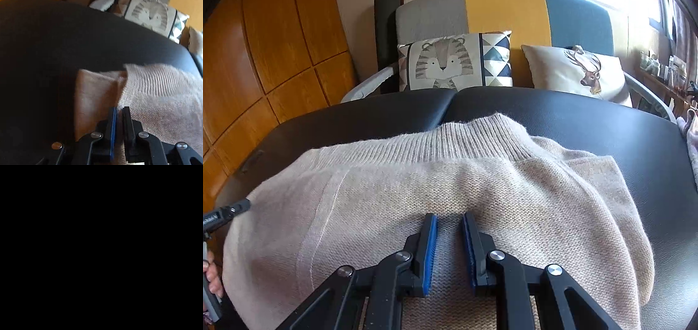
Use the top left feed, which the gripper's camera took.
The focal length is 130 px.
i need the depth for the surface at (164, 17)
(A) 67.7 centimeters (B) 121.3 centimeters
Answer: (A)
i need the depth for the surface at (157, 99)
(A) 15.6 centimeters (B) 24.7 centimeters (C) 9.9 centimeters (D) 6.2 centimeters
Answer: (A)
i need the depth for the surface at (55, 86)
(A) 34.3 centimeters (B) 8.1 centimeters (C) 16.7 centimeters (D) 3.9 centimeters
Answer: (C)
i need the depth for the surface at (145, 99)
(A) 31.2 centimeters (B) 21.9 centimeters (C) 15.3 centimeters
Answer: (C)
